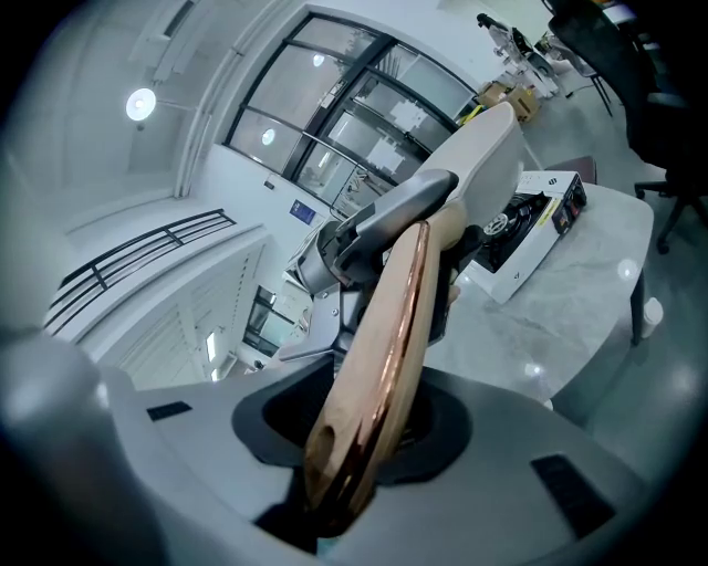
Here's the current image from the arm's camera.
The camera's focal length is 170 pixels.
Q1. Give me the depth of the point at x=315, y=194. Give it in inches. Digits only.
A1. 111.3

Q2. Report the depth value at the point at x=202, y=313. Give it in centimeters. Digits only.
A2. 243.9

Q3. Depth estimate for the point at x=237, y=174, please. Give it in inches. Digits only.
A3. 97.2

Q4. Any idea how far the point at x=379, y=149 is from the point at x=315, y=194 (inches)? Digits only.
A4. 53.2

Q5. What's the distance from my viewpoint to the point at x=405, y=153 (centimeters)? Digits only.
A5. 233.8

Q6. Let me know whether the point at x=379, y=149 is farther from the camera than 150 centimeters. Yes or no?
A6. yes

